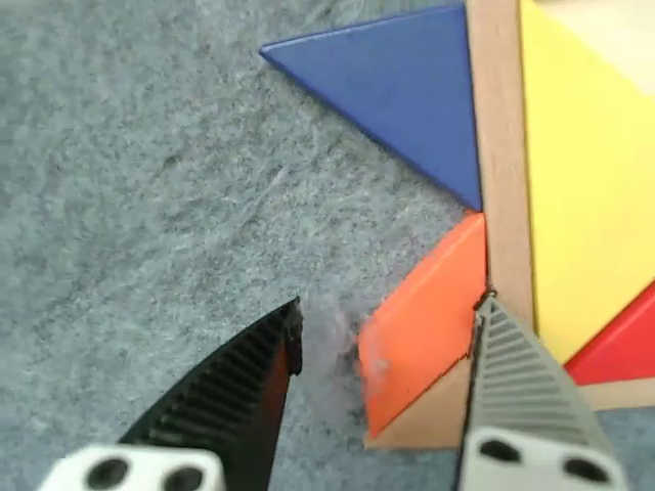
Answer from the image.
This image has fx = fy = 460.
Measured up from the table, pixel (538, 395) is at 0.047 metres.
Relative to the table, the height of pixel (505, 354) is 0.035 metres.
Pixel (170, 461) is 0.068 metres above the table.
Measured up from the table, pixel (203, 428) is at 0.057 metres.
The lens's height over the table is 0.123 metres.
